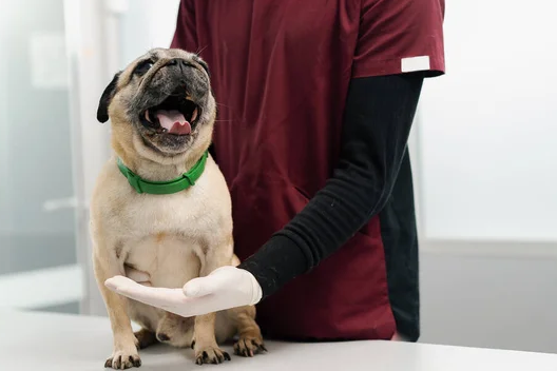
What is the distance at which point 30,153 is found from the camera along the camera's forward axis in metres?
3.26

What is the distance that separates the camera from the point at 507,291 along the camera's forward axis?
2336 mm

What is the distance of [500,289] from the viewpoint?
92.6 inches

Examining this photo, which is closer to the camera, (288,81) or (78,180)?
(288,81)

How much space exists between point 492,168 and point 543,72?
14.0 inches

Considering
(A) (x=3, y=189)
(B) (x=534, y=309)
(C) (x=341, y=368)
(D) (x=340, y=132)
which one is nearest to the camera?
(C) (x=341, y=368)

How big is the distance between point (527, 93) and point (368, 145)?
4.67 feet

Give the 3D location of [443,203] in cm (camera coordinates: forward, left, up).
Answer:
(257, -59, -7)

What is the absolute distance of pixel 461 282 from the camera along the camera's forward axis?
2.44 m

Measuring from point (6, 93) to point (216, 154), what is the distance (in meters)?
2.19

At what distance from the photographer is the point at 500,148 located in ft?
7.93

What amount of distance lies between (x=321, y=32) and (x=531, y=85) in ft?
4.61

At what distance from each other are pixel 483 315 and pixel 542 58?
867 millimetres

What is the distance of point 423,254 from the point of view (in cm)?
252

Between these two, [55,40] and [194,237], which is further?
[55,40]

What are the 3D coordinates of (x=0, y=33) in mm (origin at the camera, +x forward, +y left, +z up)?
(3212, 1254, 688)

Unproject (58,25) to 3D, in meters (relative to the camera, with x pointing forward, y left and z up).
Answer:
(3.34, 1.03, 0.75)

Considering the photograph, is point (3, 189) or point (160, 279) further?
point (3, 189)

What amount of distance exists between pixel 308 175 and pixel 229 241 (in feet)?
0.65

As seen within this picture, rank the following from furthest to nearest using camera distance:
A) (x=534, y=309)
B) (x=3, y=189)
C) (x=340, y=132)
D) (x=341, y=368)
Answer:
(x=3, y=189), (x=534, y=309), (x=340, y=132), (x=341, y=368)

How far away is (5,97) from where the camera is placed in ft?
10.5

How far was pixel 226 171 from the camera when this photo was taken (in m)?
1.31

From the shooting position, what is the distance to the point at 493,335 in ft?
7.80
